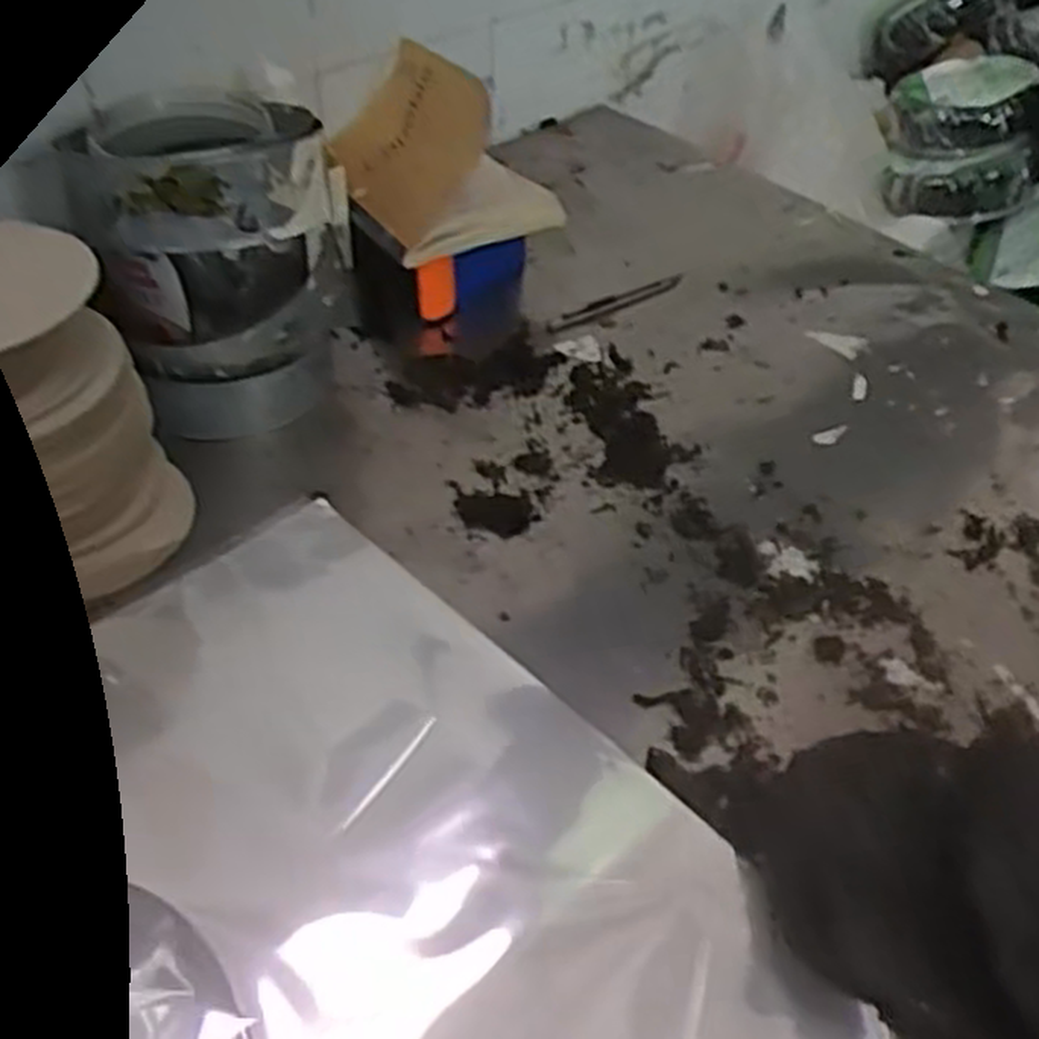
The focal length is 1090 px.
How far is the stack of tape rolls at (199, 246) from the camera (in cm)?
77.3
